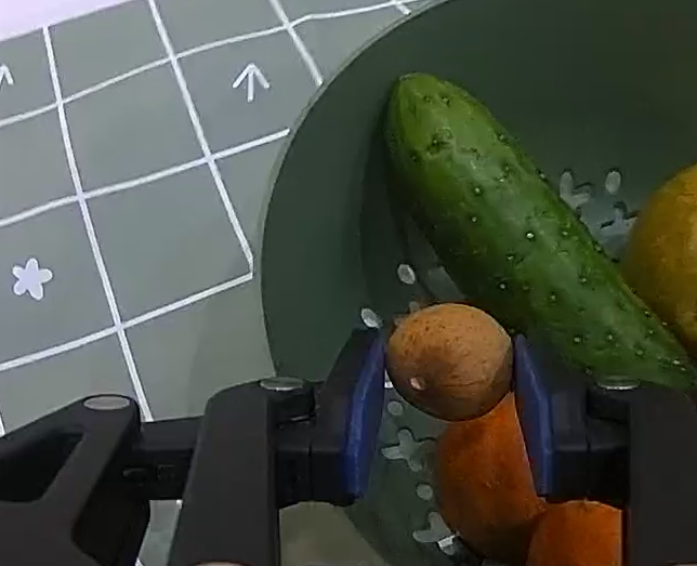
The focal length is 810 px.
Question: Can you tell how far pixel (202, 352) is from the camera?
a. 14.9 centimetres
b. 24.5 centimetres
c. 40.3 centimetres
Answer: b

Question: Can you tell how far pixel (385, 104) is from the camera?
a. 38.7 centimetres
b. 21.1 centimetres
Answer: b

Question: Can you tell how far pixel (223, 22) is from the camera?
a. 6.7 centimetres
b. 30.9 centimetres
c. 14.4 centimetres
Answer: b

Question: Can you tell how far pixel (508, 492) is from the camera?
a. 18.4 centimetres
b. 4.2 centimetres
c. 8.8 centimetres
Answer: a

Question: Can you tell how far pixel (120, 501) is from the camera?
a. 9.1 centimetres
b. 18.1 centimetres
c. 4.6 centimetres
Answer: a

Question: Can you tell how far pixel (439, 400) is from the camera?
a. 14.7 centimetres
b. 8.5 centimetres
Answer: a

